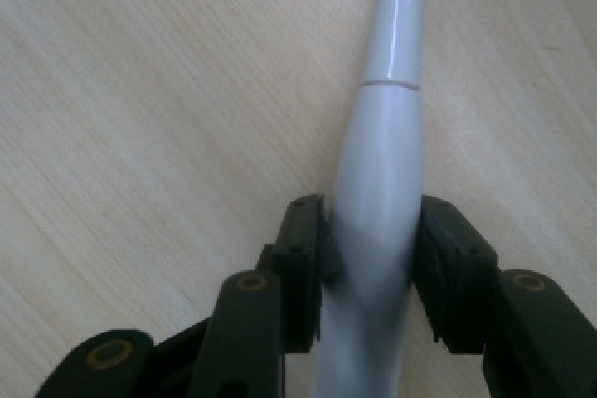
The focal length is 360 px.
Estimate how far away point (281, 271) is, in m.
0.07
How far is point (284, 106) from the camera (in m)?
0.11
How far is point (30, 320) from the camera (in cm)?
12.1
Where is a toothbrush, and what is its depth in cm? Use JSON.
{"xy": [377, 191], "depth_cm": 8.1}
